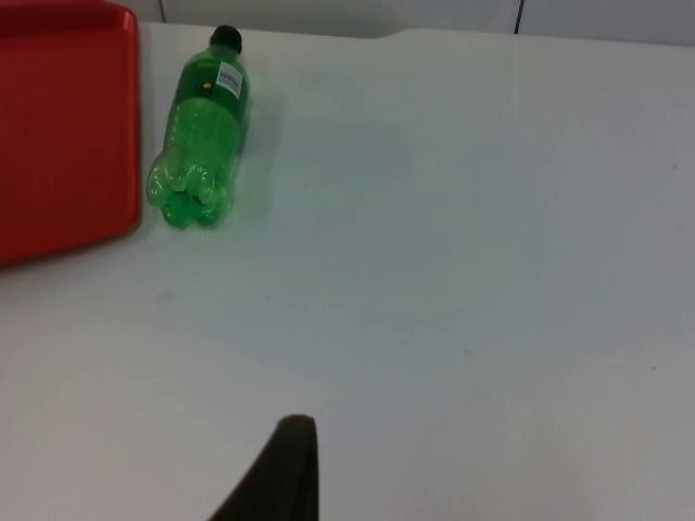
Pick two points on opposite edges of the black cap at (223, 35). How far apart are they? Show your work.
Real size ≈ 2.6 cm
Edges: (214, 33), (241, 41)
Size in pixels = √((241 − 214)² + (41 − 33)²) = 28 px
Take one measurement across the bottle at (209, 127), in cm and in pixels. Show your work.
Real size ≈ 5.9 cm
Edges: (169, 119), (242, 135)
Size in pixels = √((242 − 169)² + (135 − 119)²) = 75 px
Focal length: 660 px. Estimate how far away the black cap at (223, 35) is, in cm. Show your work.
Depth = focal length × real size ÷ size in pixels = 660 × 2.6 ÷ 28 = 61.3 cm
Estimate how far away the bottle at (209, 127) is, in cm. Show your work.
Depth = focal length × real size ÷ size in pixels = 660 × 5.9 ÷ 75 = 51.9 cm
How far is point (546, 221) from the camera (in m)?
0.52
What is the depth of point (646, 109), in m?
0.62
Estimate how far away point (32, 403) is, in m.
0.43
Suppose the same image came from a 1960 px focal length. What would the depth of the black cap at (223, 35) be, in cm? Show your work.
Depth = focal length × real size ÷ size in pixels = 1960 × 2.6 ÷ 28 = 182.0 cm
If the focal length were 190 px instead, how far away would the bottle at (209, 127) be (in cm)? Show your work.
Depth = focal length × real size ÷ size in pixels = 190 × 5.9 ÷ 75 = 14.9 cm
